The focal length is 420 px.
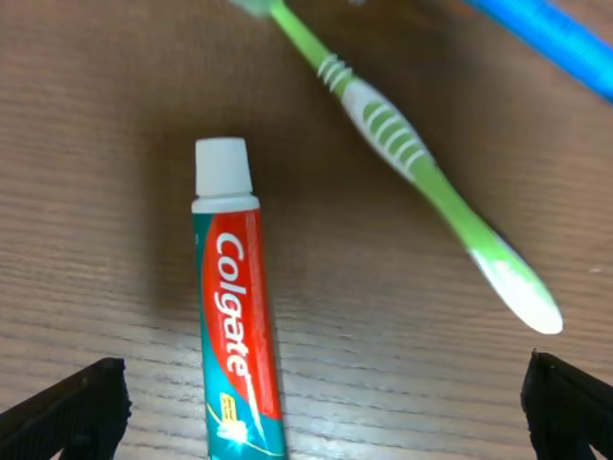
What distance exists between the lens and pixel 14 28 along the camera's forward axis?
14.3 cm

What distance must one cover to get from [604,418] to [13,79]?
0.188 metres

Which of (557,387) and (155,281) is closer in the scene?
(557,387)

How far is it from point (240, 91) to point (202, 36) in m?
0.023

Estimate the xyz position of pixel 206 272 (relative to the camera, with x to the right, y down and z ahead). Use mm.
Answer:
(-31, 13, 131)

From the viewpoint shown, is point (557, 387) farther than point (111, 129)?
No

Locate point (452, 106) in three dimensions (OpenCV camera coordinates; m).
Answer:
(0.053, -0.045, 0.149)

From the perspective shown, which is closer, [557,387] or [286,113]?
[557,387]

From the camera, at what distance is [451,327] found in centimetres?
15.5

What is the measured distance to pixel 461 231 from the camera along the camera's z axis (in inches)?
5.82

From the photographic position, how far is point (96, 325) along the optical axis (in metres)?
0.150

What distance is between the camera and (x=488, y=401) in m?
0.157

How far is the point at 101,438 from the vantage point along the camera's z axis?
0.086 metres

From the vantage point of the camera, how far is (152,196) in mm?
148

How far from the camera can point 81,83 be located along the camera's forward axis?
0.145 metres

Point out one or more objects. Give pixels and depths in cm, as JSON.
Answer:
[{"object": "toothpaste", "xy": [235, 339], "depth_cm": 13.1}, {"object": "toothbrush", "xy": [416, 179], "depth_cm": 14.4}, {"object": "blue razor handle", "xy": [570, 51], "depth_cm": 14.1}]

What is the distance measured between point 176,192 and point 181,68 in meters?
0.043

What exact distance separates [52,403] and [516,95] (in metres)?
0.164
